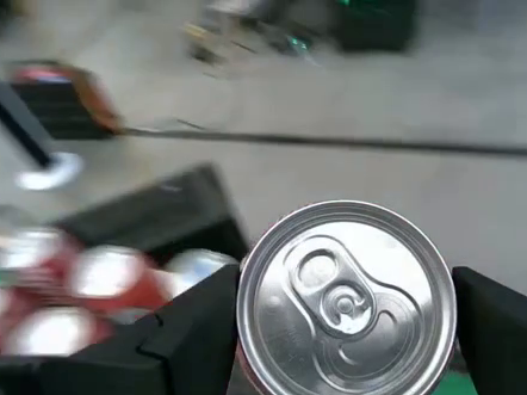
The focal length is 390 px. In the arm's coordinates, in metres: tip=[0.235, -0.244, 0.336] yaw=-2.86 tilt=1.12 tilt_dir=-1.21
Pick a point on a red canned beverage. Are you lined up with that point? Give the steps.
Red canned beverage: at (345, 313)
Going straight down, the gripper lands at: (347, 282)
Error right in the image ≈ -0.001 m
Error up in the image ≈ -0.013 m
Image right, in the arm's axes = (cos(yaw), sin(yaw)) = (cos(-2.86), sin(-2.86)) = (-0.961, -0.278)
Image up, in the arm's axes = (-sin(yaw), cos(yaw)) = (0.278, -0.961)
Move = error right × image right + error up × image up = -0.001 × (-0.961, -0.278) + (-0.013) × (0.278, -0.961) = (-0.003, 0.013) m
New position = tip + move = (0.235, -0.244) + (-0.003, 0.013) = (0.232, -0.231) m
Distance to move = √((-0.003)² + 0.013²) = 0.013 m
Lined up (within 0.02 m)? 0.013 < 0.02, so yes
